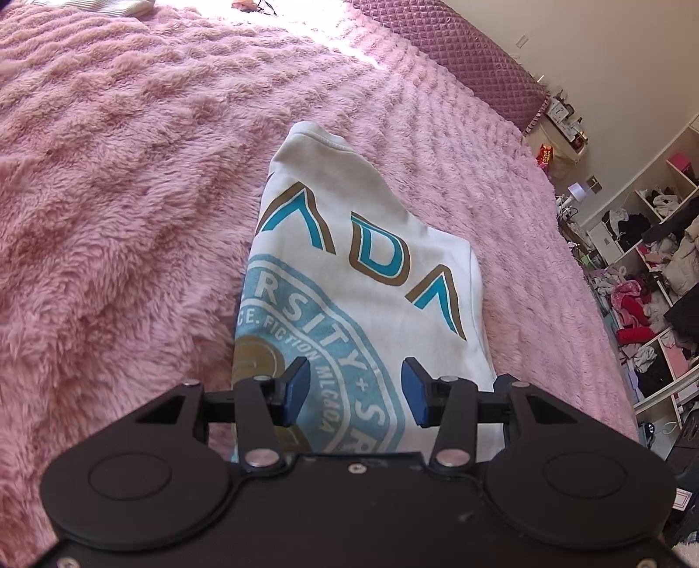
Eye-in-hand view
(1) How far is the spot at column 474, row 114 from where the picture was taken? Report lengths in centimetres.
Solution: 129
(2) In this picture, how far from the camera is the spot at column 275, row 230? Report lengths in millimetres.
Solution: 223
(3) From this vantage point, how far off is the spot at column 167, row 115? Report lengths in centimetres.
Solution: 23
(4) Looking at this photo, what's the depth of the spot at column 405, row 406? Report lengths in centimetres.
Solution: 20
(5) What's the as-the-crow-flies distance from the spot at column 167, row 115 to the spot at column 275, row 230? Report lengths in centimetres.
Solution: 16
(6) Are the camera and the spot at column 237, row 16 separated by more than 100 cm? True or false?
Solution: False
